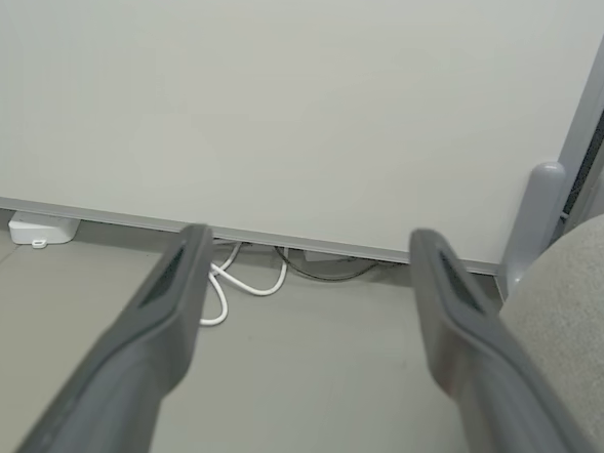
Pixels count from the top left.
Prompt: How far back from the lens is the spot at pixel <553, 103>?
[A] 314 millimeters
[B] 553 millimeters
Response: [B]

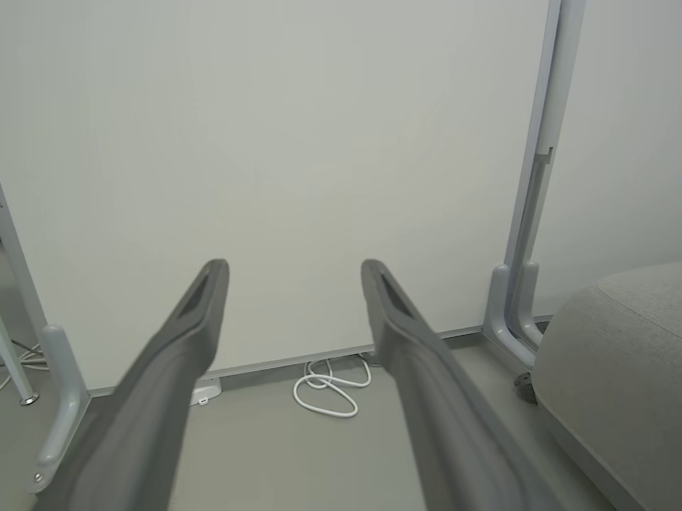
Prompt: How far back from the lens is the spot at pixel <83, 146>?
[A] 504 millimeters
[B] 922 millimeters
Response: [A]

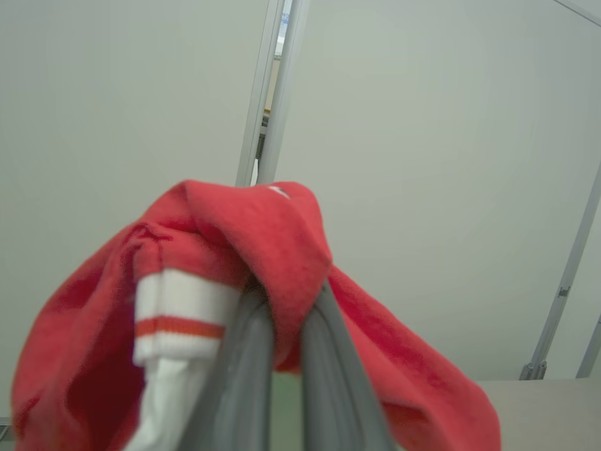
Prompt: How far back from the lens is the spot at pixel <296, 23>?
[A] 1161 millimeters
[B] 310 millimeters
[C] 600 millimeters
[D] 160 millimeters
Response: [C]

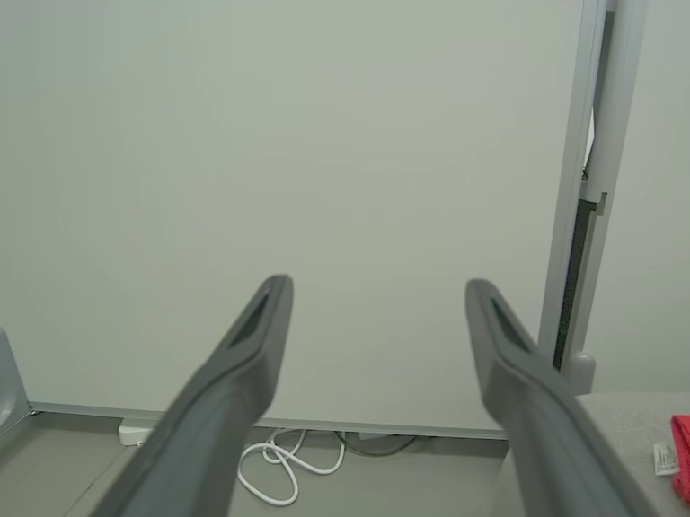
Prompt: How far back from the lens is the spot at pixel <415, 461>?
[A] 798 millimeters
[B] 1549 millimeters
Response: [A]

